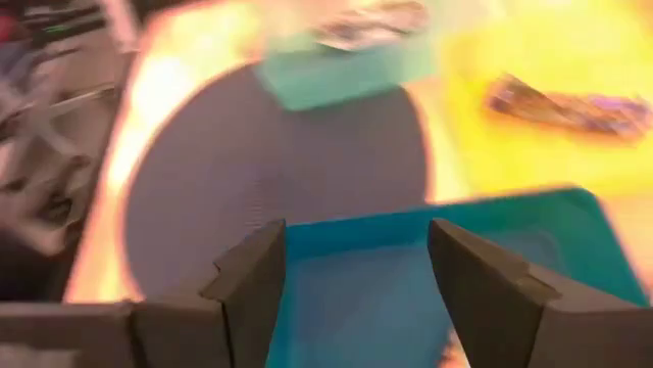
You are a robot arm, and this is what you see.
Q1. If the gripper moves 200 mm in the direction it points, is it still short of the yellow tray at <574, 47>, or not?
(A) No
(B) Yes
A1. B

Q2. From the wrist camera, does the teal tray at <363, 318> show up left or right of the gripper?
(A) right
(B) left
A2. A

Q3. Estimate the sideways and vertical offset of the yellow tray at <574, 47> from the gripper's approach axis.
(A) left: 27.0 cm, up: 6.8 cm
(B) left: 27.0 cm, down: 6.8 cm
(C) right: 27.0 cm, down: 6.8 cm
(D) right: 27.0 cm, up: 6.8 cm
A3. D

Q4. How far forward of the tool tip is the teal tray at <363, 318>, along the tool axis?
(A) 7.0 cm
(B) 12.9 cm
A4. B

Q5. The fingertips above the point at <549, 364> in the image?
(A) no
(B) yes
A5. B

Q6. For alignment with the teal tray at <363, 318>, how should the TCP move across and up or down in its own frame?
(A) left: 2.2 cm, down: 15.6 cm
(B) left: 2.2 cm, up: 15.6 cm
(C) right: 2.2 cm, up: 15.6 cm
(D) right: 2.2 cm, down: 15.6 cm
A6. D

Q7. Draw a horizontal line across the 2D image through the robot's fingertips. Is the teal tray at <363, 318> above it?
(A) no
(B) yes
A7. A

